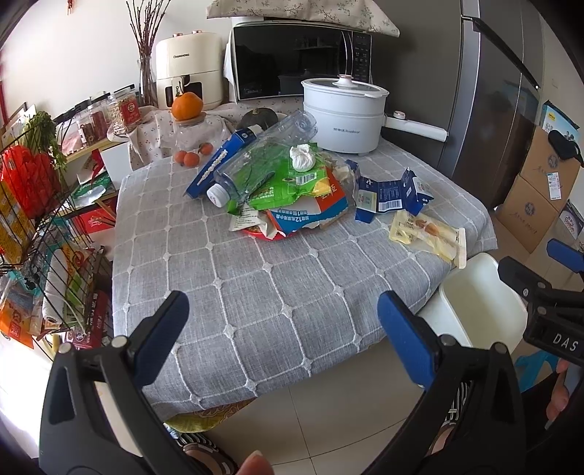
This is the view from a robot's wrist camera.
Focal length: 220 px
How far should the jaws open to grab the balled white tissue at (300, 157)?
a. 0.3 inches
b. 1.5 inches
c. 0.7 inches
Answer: b
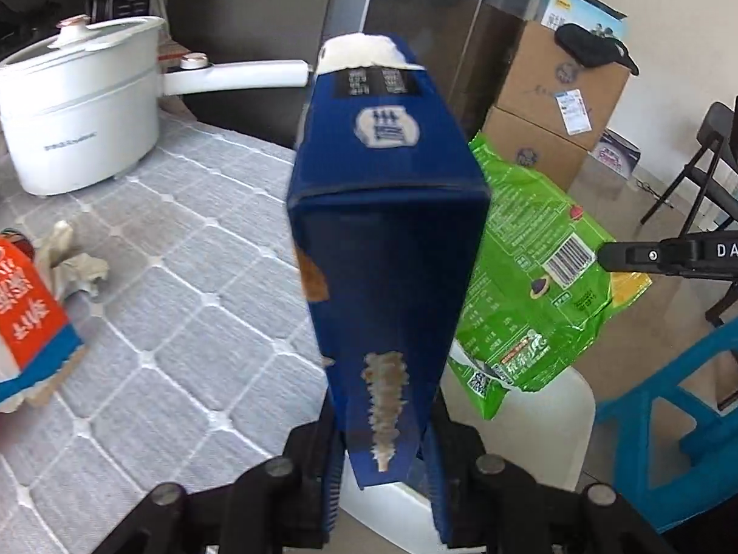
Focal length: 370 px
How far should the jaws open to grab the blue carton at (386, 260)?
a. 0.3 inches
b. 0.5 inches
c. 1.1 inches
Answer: c
